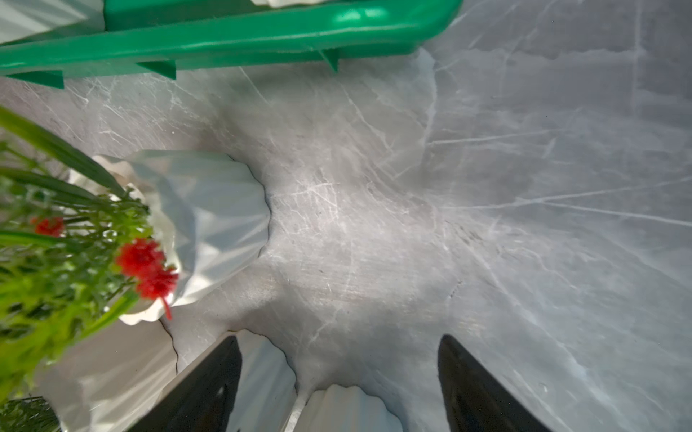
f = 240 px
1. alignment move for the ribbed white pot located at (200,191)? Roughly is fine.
The offset is 78 millimetres left and 37 millimetres up.
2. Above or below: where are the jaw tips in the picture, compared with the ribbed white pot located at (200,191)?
In the picture, the jaw tips are below the ribbed white pot located at (200,191).
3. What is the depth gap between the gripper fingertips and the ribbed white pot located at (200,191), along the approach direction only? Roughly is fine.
Looks like 62 millimetres.
